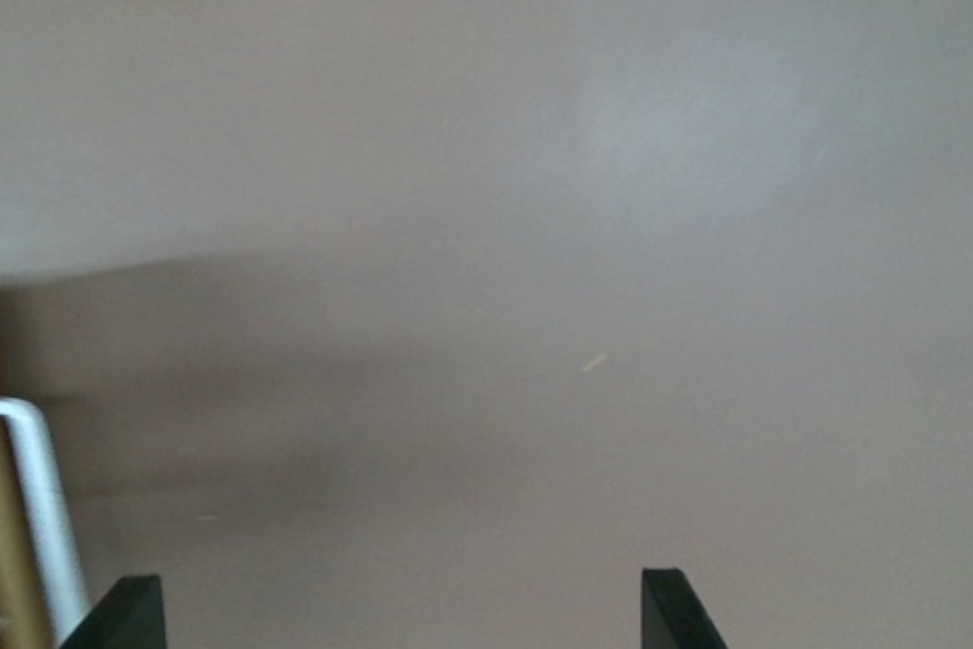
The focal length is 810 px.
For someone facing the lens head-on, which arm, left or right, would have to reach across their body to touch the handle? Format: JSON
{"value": "left"}
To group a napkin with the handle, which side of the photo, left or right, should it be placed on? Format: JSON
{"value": "left"}
